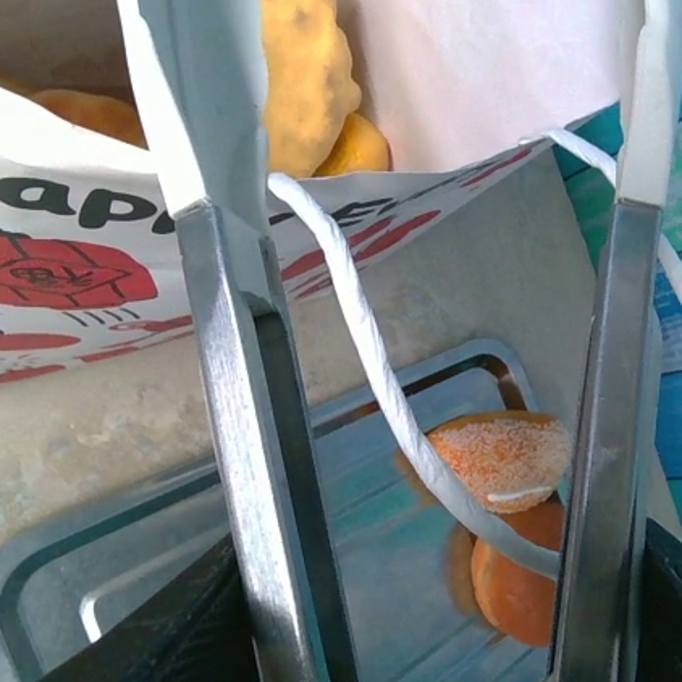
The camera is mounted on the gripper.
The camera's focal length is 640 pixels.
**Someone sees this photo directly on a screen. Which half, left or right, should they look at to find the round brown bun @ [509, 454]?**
right

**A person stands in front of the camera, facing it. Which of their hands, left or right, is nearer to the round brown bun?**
left

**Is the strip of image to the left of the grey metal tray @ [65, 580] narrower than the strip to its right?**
yes

